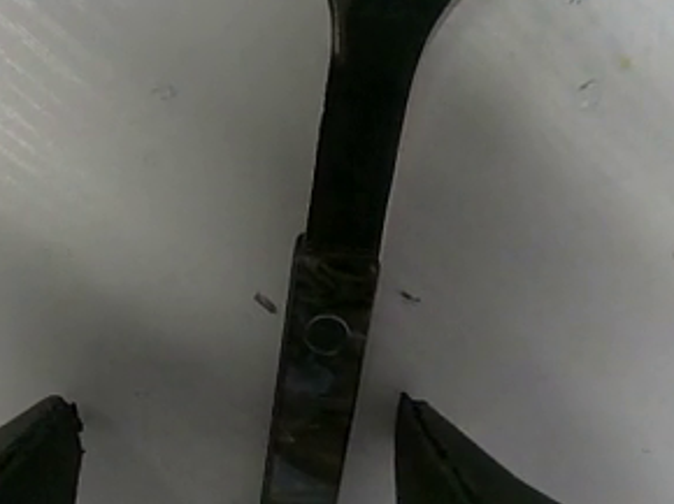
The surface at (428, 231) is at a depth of 13.6 centimetres.
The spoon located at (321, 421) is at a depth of 14.0 centimetres.
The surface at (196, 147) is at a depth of 13.0 centimetres.
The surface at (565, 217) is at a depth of 13.6 centimetres.
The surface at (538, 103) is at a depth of 12.9 centimetres.
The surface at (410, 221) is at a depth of 13.5 centimetres.
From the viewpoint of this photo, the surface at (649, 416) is 14.9 centimetres away.
